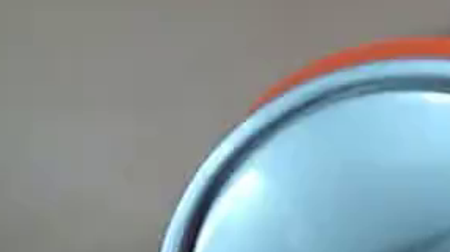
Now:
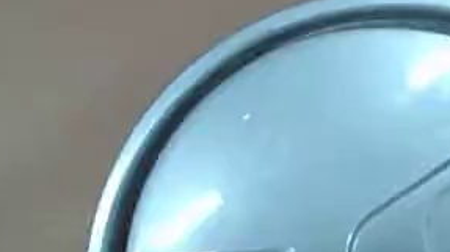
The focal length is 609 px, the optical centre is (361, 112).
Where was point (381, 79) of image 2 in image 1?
[421, 137]
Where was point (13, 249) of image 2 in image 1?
[72, 222]
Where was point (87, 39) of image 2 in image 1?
[144, 33]
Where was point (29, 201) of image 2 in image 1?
[87, 179]
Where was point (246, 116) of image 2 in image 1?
[299, 162]
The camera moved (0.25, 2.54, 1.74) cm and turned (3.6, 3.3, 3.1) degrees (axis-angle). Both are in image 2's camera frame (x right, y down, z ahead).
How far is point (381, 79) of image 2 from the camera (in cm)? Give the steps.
Same point in image 1: (421, 137)
Lens distortion: small
With the camera's turn undone = (421, 137) rotated by (-3.6, -3.3, -3.1) degrees = (388, 173)
Shift in y = 173 − 79 = 94 px
Pixels from centre = 173 − 112 = 61 px
Depth = (focal length × move down − pixels from centre × move ahead) / shift = (609 × 2.54 − 61 × 1.74) / 94 = (1546.86 − 106.14) / 94 = 1440.72 / 94 = 15.3 cm
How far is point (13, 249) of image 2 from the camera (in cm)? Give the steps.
Same point in image 1: (72, 222)
Lens distortion: small
With the camera's turn undone = (72, 222) rotated by (-3.6, -3.3, -3.1) degrees = (31, 283)
Shift in y = 283 − 249 = 34 px
Pixels from centre = 283 − 112 = 171 px
Depth = (focal length × move down − pixels from centre × move ahead) / shift = (609 × 2.54 − 171 × 1.74) / 34 = (1546.86 − 297.54) / 34 = 1249.32 / 34 = 36.7 cm
